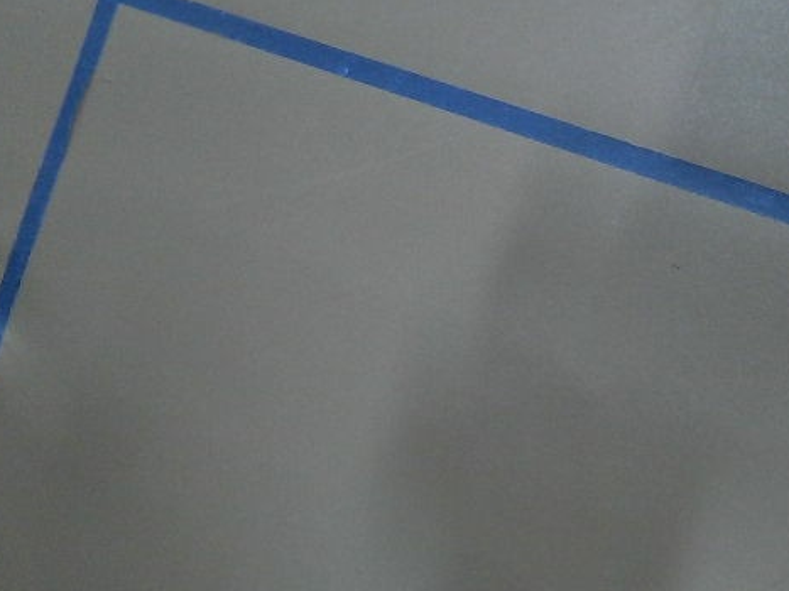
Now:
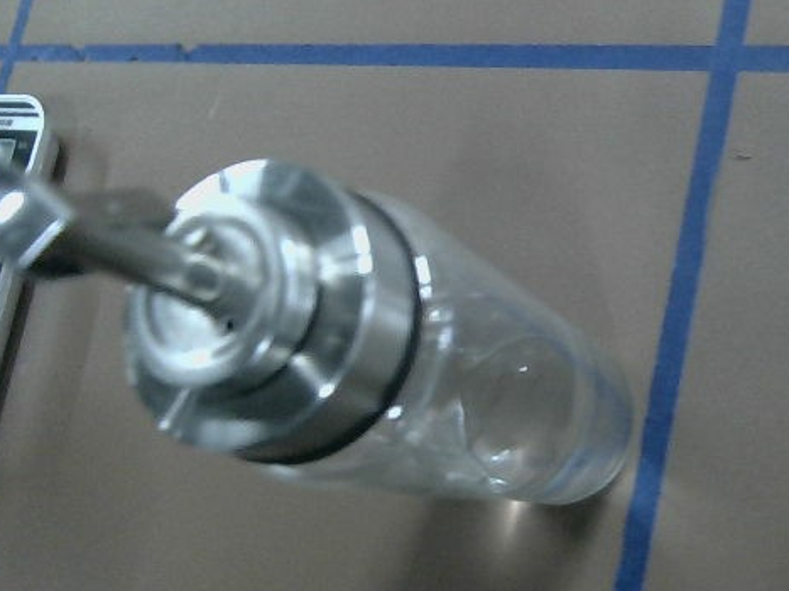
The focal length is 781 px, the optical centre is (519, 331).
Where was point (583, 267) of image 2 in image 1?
out of view
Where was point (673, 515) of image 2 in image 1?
[8, 358]
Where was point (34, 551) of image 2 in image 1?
out of view
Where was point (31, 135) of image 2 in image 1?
out of view
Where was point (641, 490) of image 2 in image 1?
out of view
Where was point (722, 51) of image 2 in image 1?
out of view
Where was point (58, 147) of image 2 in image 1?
out of view
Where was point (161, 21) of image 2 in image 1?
out of view
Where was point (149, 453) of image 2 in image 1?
out of view
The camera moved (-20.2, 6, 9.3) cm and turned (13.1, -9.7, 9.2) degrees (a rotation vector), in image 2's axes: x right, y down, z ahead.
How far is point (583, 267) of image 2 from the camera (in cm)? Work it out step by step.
In image 1: out of view, so can't triangulate
Depth ≈ 28.8 cm
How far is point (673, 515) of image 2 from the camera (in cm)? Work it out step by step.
In image 1: (8, 358)
Lens distortion: small
With the camera's turn undone = (8, 358) rotated by (-13.1, 9.7, -9.2) degrees = (186, 599)
Disparity in x = 186 - 673 = -487 px
Pixels from centre = 186 - 519 = -333 px
Depth = (focal length · move right - pixels from centre · move ahead) / disparity = (781 · (-20.2) - (-333) · 9.3) / (-487) = (-15776.2 - (-3096.9)) / (-487) = -12679.3 / (-487) = 26.0 cm
